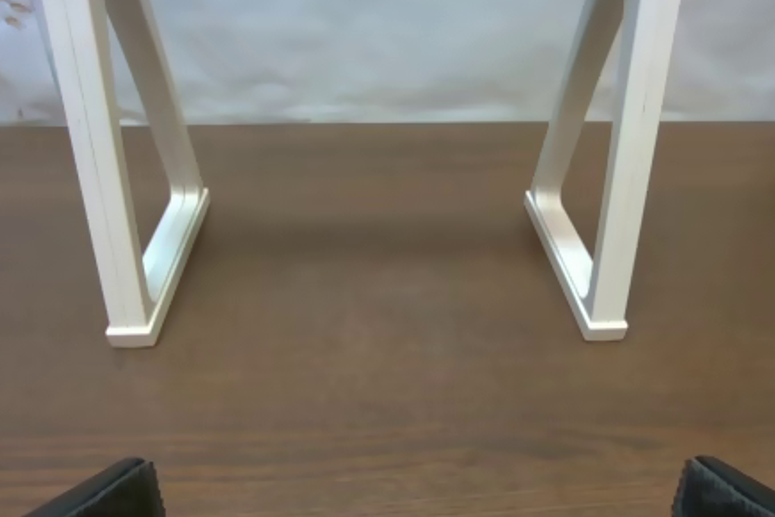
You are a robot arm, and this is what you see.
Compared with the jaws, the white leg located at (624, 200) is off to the right.
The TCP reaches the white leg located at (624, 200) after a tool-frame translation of 11.3 cm to the right, 4.0 cm down and 24.5 cm forward.
